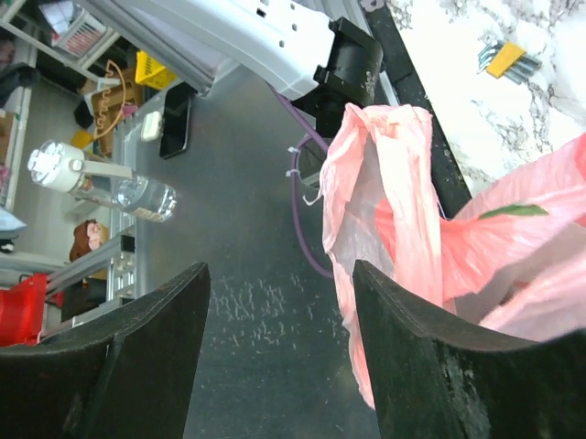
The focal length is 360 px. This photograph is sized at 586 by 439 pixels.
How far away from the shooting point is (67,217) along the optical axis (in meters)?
2.04

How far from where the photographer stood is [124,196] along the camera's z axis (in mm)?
566

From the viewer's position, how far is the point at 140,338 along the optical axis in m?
0.08

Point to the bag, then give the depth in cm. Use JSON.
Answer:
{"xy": [403, 201], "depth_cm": 16.0}

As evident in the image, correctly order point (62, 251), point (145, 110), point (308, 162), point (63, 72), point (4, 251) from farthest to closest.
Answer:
point (63, 72), point (62, 251), point (4, 251), point (145, 110), point (308, 162)

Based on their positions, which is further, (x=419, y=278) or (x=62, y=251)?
(x=62, y=251)

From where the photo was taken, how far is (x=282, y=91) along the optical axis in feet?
1.09

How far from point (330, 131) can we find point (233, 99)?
0.31 m

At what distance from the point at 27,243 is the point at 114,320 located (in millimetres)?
2170

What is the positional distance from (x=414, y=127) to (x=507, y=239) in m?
0.07

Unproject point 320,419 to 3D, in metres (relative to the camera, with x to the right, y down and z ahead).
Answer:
(0.027, 0.212, 0.383)

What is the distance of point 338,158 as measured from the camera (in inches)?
7.68

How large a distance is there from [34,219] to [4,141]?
41.1 centimetres

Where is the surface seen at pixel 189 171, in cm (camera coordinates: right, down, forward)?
(-18.4, -8.7, 62.2)

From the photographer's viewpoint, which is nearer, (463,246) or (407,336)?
(407,336)

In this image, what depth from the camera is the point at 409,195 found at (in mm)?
160

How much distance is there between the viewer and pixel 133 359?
0.261 ft

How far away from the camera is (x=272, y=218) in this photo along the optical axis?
49.2cm
